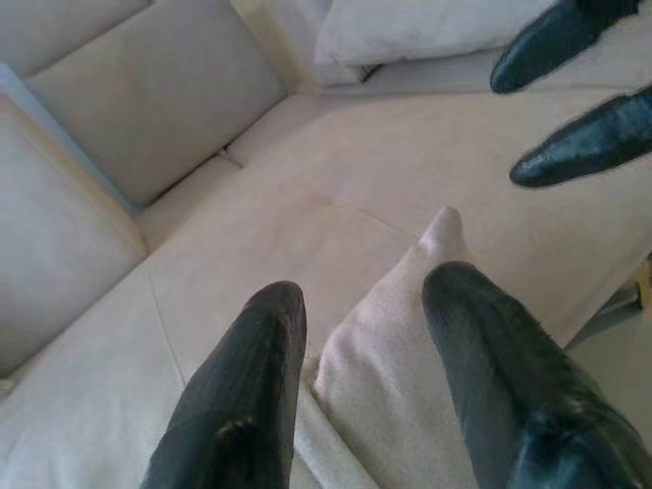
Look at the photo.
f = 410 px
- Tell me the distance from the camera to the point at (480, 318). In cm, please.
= 7.3
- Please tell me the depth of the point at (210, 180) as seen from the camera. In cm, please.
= 100.1
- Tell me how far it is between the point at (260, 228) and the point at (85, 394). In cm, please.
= 31.1
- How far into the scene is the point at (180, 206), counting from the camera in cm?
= 96.9
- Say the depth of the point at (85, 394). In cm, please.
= 51.0
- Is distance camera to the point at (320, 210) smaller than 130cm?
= Yes.
